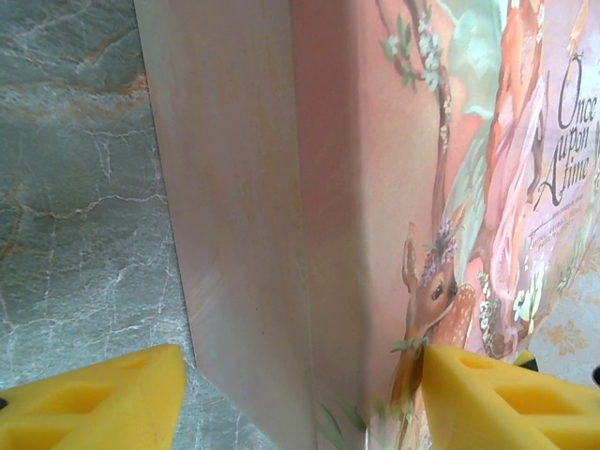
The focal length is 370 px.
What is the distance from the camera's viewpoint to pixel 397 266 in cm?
7.3

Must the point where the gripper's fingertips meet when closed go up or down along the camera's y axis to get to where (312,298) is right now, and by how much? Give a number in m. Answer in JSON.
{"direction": "up", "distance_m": 0.019}

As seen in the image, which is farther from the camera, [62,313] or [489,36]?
[62,313]

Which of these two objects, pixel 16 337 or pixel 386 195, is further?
pixel 16 337

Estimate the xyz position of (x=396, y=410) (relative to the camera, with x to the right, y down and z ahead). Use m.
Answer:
(0.023, 0.042, 0.084)

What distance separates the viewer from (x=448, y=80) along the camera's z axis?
7.5 centimetres

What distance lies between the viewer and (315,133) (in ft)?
0.216

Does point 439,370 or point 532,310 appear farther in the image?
point 532,310

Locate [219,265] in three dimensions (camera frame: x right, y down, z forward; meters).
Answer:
(-0.022, 0.012, 0.108)

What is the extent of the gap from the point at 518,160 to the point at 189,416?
6.09 inches

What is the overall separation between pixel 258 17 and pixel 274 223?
0.041 metres

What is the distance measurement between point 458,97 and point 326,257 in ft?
0.148

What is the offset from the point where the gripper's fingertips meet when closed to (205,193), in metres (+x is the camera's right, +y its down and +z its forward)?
(-0.026, -0.044, 0.009)

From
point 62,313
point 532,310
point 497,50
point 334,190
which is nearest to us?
point 334,190

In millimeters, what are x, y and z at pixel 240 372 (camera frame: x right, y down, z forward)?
(-17, 46, 116)

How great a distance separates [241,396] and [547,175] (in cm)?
13.6

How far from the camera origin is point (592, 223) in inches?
8.65

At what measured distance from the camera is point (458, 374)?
0.241 ft

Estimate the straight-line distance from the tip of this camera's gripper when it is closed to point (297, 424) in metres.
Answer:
0.017

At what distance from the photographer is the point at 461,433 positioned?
70 mm

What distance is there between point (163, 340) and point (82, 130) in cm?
7.8

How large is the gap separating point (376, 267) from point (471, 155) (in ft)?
0.137

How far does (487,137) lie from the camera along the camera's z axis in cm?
9.3

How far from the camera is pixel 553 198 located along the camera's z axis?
0.495 ft

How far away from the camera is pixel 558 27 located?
0.383 feet

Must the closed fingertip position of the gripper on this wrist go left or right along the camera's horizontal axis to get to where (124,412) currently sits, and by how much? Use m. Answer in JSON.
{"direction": "left", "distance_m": 0.031}

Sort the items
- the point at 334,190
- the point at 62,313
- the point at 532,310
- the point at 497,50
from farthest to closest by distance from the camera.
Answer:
the point at 532,310 > the point at 62,313 > the point at 497,50 > the point at 334,190
